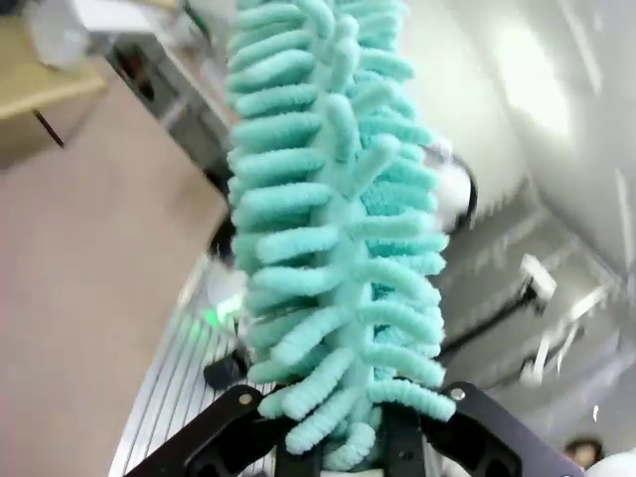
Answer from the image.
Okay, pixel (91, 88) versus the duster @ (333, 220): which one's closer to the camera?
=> The closer one is the duster @ (333, 220).
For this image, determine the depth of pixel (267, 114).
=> The depth is 11.1 cm.
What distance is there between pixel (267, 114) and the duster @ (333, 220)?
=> Approximately 4.1 cm.
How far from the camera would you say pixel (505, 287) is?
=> Around 276.2 cm.
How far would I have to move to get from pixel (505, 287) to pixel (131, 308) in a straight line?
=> They're about 294.2 cm apart.
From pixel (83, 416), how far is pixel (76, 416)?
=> About 1.2 cm.
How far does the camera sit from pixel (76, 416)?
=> Roughly 33.8 cm from the viewpoint.
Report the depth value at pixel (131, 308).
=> Around 52.9 cm.
